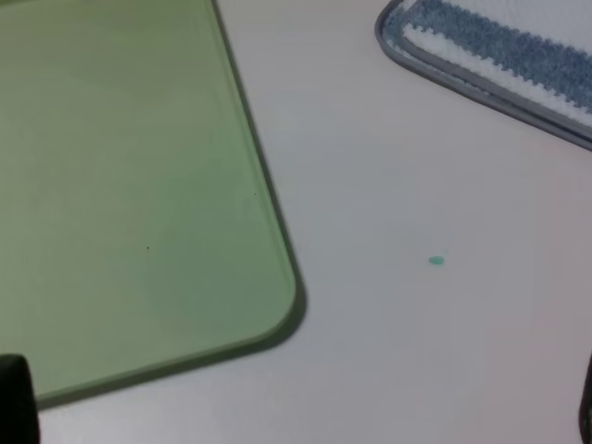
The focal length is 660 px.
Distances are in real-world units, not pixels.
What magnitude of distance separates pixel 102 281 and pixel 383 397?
176mm

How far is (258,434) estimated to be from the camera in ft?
1.11

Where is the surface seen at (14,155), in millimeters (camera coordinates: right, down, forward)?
(-190, -45, 447)

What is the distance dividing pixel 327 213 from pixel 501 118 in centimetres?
14.1

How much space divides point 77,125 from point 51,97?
0.120ft

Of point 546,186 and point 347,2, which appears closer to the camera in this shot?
point 546,186

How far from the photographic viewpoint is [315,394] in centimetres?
34.8

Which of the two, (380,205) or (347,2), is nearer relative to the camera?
(380,205)

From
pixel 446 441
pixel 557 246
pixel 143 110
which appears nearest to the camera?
pixel 446 441

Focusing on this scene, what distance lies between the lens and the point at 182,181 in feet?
1.41

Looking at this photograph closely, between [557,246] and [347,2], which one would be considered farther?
[347,2]

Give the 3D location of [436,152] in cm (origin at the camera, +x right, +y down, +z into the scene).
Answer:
(9.2, -4.5, 43.6)

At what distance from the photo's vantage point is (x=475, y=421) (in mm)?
338

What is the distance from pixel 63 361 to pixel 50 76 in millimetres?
230

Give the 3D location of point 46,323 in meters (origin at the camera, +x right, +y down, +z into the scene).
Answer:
(-0.143, 0.058, 0.377)

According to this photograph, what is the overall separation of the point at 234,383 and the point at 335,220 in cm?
11.9

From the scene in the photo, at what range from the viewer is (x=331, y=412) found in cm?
34.3

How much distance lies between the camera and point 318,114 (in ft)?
1.51

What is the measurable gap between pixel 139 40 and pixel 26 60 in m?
0.09

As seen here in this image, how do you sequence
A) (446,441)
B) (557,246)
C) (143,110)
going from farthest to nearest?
1. (143,110)
2. (557,246)
3. (446,441)

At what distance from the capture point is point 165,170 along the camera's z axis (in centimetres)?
43.5

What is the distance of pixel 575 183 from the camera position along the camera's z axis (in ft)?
1.38

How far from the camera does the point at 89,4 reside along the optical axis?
0.53m
